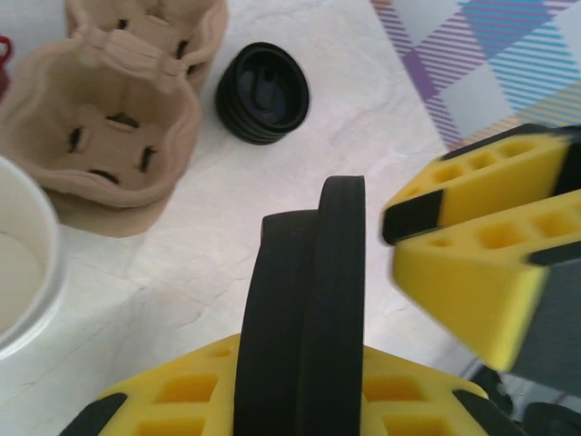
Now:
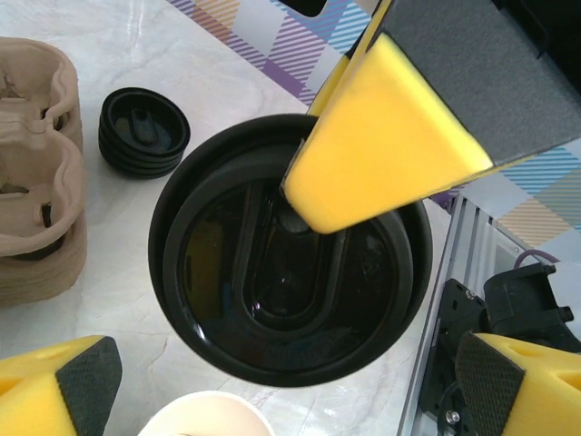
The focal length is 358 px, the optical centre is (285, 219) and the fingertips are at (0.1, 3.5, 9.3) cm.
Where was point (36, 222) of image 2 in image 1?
[134, 165]
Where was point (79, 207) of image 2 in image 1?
[178, 176]
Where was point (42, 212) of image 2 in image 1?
[143, 153]
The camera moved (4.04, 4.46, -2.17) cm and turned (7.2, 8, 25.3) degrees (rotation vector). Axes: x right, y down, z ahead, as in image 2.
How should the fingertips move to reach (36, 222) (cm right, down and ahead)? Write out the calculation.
Same point in image 1: (134, 165)
Lens distortion: small
Without the rotation = (134, 165) rotated by (-7.2, -8, -25.3) degrees = (73, 293)
Shift in y = 293 - 222 = 71 px
Pixels from centre = 293 - 219 = 74 px
Depth = (focal length · move down - pixels from centre · move ahead) / shift = (358 · 4.46 - 74 · (-2.17)) / 71 = (1596.68 - (-160.58)) / 71 = 1757.26 / 71 = 24.8 cm
Right of the camera ≈ -17.5 cm
Down from the camera ≈ 0.3 cm
Offset = (right, down, depth) - fingertips = (-17.5, 0.3, 24.8) - (0.1, 3.5, 9.3) = (-17.6, -3.2, 15.5) cm
Between the fingers? no
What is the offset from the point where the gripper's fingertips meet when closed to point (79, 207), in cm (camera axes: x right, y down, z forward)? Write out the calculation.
Same point in image 1: (178, 176)
Lens distortion: small
Without the rotation = (178, 176) rotated by (-7.2, -8, -25.3) degrees = (123, 283)
Shift in y = 283 - 207 = 76 px
Pixels from centre = 283 - 219 = 64 px
Depth = (focal length · move down - pixels from centre · move ahead) / shift = (358 · 4.46 - 64 · (-2.17)) / 76 = (1596.68 - (-138.88)) / 76 = 1735.56 / 76 = 22.8 cm
Right of the camera = (x - centre x) · depth / focal length = (79 - 285) · 22.8 / 358 = -13.1 cm
Down from the camera = (y - centre y) · depth / focal length = (207 - 219) · 22.8 / 358 = -0.8 cm
Offset = (right, down, depth) - fingertips = (-13.1, -0.8, 22.8) - (0.1, 3.5, 9.3) = (-13.2, -4.3, 13.5) cm
Between the fingers? no
